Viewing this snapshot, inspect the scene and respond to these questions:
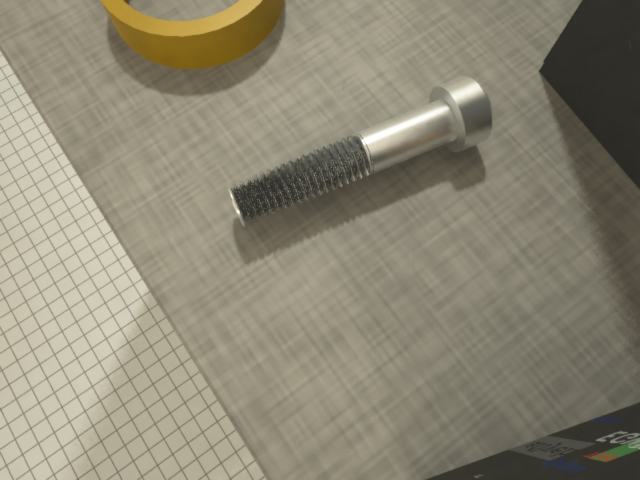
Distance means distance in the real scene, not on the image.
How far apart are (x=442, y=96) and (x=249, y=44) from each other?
102 millimetres

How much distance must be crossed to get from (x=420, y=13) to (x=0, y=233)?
1244 millimetres

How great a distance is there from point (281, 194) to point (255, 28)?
9.5 cm

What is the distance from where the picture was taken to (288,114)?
24.5cm

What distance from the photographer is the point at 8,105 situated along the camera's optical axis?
1.302m

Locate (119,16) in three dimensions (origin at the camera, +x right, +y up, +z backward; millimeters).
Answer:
(-94, 105, -235)

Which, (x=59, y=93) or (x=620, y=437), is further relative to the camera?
(x=59, y=93)

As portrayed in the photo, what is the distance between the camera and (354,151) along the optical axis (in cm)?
21.1

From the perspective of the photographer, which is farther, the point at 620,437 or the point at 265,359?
the point at 265,359

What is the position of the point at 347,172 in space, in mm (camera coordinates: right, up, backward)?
(12, 29, -214)

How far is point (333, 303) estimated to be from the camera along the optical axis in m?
0.216

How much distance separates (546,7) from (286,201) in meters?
0.178

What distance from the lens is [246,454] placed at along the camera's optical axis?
1.036 meters

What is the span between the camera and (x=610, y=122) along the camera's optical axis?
0.226m

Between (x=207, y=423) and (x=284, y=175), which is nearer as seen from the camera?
(x=284, y=175)

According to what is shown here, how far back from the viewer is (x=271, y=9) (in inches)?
9.79

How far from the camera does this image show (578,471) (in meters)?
0.139
